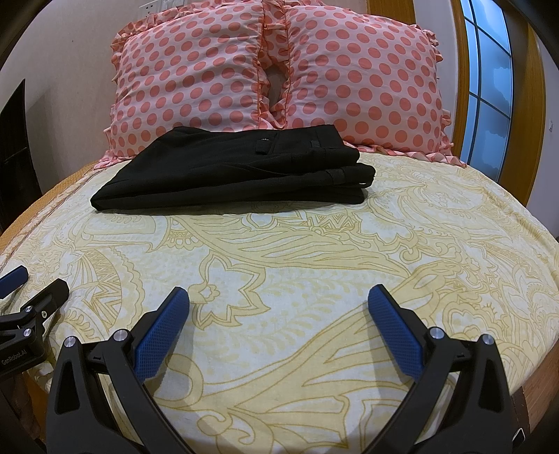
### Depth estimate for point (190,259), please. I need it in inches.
about 5.7 in

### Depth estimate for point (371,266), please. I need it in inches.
about 5.3 in

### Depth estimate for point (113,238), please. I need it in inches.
about 6.5 in

